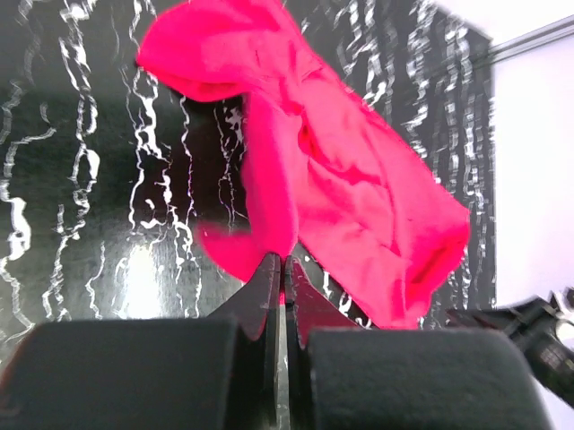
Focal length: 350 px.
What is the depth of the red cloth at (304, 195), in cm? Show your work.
True size ~ 53.5 cm
Opposite edges: (152, 26), (416, 319)
Size in pixels = sqrt((416 - 152)**2 + (319 - 26)**2) = 394 px
Depth = focal length * true size / size in pixels = 350 * 53.5 / 394 = 47.5 cm
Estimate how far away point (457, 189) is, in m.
0.664
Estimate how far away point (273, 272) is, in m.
0.118
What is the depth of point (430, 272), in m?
0.577
